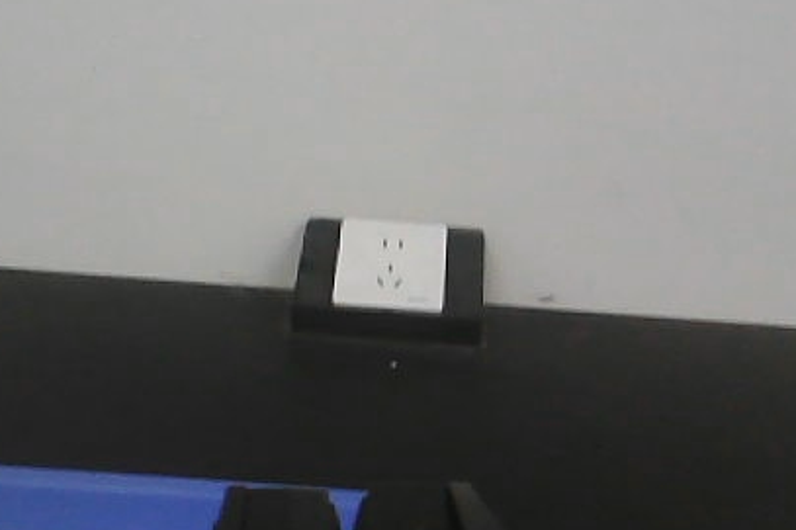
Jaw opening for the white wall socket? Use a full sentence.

From the image, the width of the white wall socket is estimated at 8.6 centimeters.

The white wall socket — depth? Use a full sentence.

From where the picture was taken, the white wall socket is about 77.3 centimeters away.

